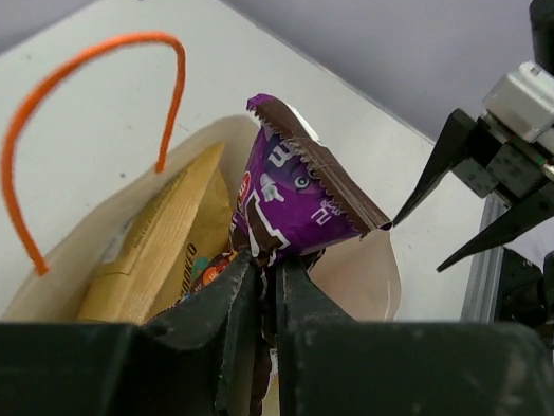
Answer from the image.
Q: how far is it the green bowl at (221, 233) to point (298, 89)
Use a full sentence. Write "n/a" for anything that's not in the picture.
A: n/a
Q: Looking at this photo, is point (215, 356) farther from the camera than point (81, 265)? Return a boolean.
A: False
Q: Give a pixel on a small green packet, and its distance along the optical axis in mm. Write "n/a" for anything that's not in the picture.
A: n/a
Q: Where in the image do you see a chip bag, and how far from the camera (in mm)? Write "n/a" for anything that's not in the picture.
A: (155, 243), 214 millimeters
